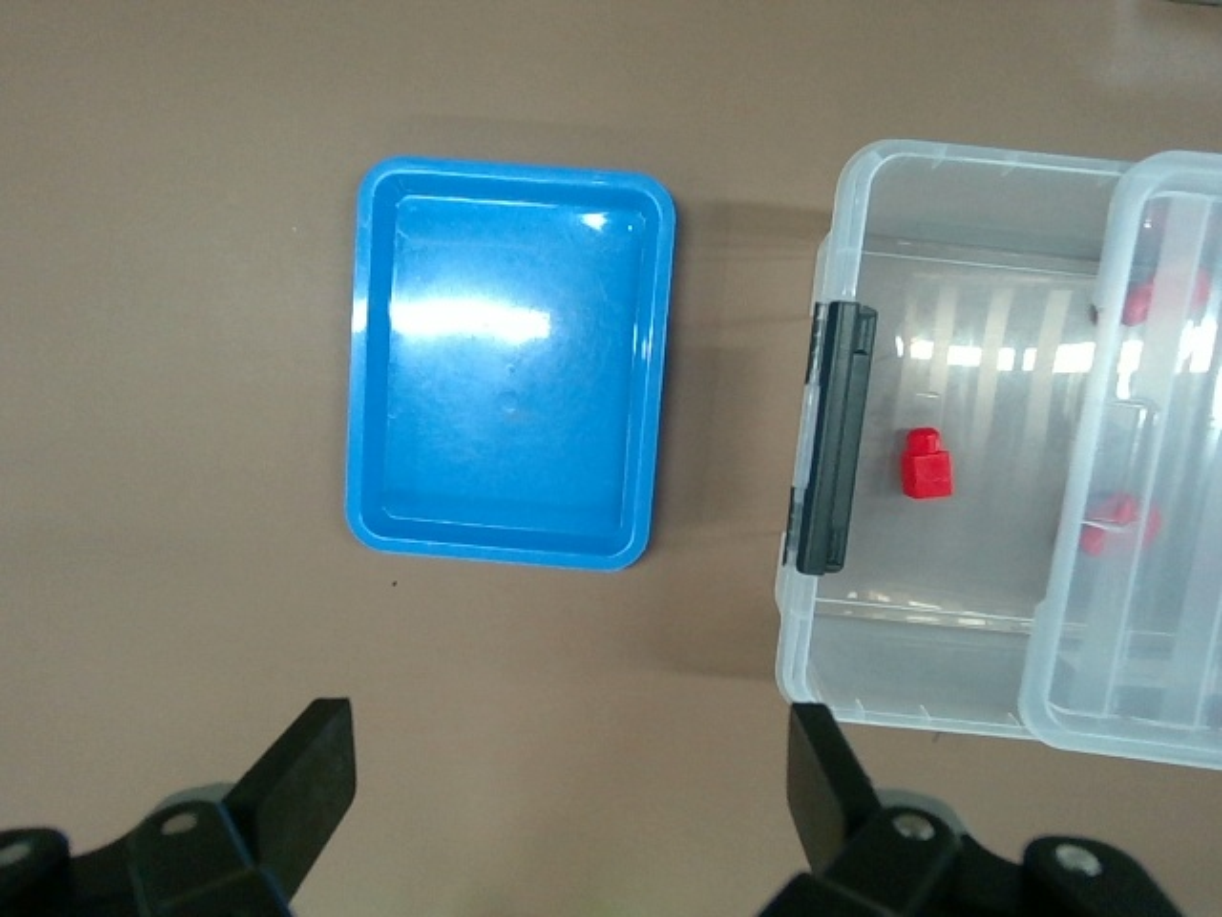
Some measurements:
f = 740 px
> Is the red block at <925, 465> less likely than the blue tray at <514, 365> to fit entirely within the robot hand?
no
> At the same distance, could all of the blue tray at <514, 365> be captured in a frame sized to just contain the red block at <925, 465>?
no
